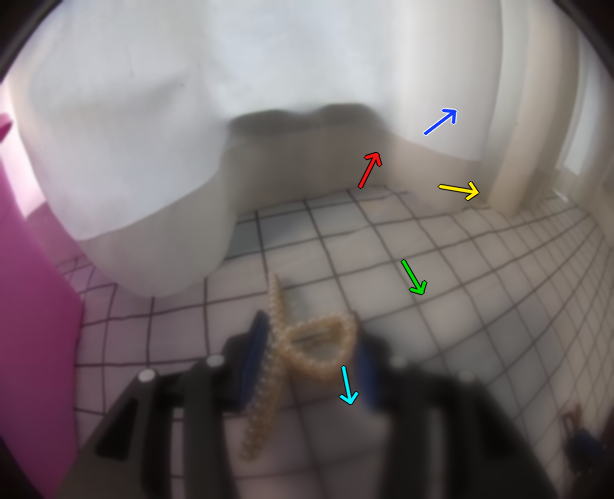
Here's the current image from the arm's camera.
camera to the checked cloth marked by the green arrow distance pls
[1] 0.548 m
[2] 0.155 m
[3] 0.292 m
2

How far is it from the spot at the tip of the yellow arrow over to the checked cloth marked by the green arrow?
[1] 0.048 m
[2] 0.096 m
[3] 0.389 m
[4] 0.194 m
4

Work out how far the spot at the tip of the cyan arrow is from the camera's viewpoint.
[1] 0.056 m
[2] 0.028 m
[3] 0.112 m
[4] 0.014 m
3

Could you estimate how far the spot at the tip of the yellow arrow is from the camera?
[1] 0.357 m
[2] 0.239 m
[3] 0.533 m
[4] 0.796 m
2

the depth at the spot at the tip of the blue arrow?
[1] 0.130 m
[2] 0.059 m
1

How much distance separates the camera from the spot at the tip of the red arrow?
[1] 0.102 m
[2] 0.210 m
2

